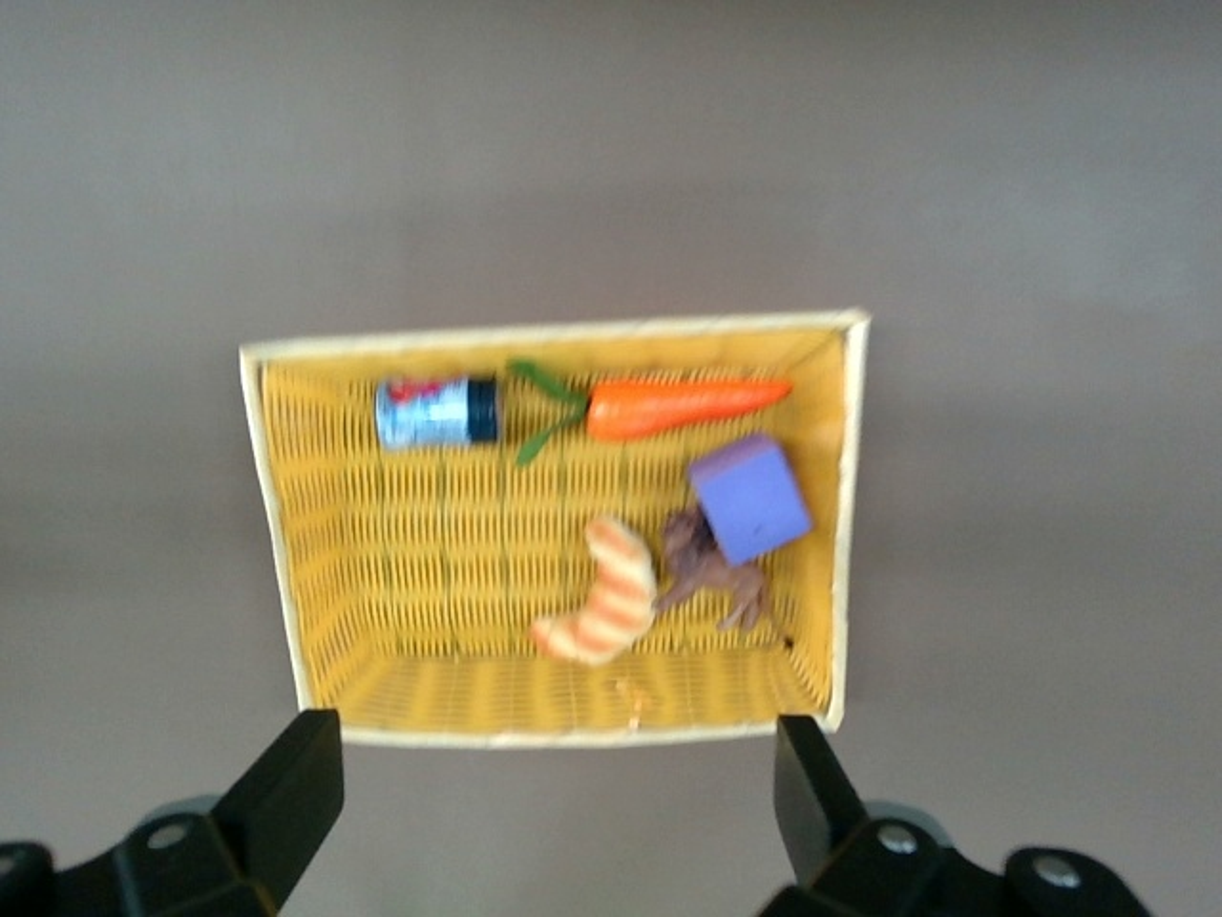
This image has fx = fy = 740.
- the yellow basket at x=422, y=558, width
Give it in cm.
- 38.4 centimeters
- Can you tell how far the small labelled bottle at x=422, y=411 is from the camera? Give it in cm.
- 48.3 centimeters
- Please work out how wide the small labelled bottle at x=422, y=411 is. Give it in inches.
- 1.6 inches
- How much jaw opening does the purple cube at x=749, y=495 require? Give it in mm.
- 63 millimeters
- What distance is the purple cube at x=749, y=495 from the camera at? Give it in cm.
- 49.0 centimeters
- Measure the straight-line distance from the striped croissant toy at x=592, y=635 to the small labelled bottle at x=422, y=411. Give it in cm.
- 20.1 centimeters
